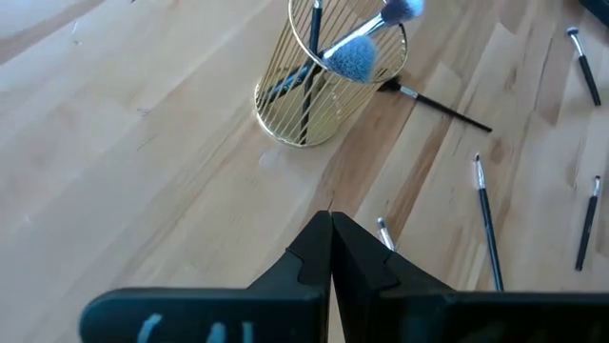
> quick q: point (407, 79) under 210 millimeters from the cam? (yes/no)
no
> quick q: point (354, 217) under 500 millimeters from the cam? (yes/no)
yes
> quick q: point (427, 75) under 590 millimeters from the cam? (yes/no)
yes
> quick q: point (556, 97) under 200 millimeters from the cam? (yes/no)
no
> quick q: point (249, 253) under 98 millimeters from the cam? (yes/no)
no
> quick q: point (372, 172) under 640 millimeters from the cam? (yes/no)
yes
